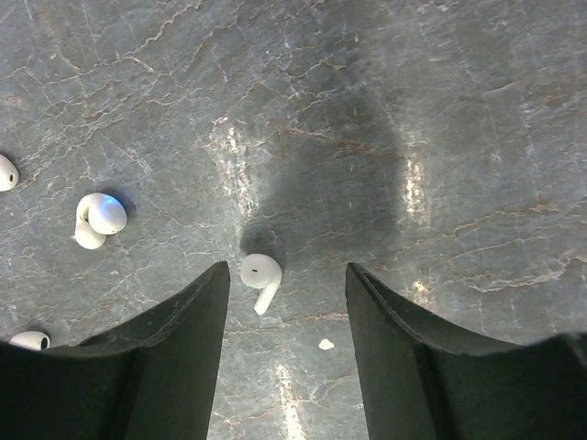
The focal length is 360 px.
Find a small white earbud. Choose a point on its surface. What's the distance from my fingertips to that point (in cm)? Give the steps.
Where the fingertips would meet: at (287, 270), depth ~ 14.9 cm
Small white earbud: at (260, 269), depth ~ 15.7 cm
Forward = object depth - fingertip depth = 15.7 - 14.9 = 0.8 cm
Right of the fingertips ~ -1.2 cm
Down from the fingertips ~ 0.1 cm
Distance = sqrt(forward**2 + right**2 + down**2) = sqrt(0.8**2 + (-1.2)**2 + 0.1**2) = 1.4 cm
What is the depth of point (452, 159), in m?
0.14
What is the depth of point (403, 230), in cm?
15.2
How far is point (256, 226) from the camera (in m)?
0.16
